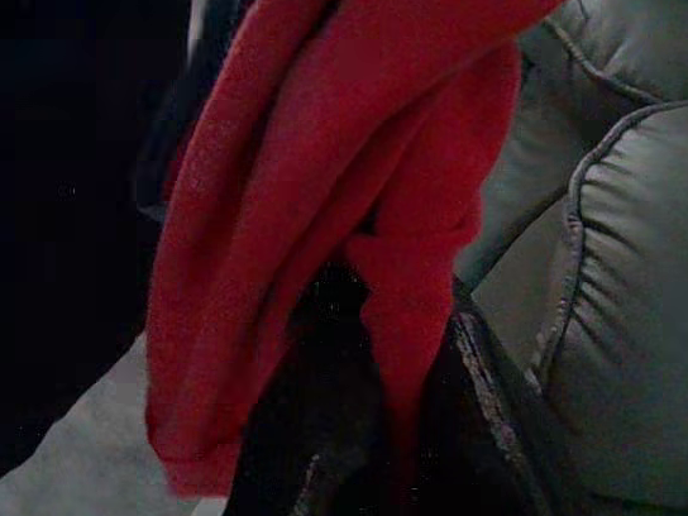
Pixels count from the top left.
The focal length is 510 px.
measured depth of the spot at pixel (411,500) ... 66 mm
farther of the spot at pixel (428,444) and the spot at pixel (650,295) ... The spot at pixel (650,295)
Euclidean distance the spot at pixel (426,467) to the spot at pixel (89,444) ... 613 mm
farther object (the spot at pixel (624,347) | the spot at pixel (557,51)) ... The spot at pixel (557,51)
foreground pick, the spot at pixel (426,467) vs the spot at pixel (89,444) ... The spot at pixel (426,467)
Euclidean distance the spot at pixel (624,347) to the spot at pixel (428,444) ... 186 mm
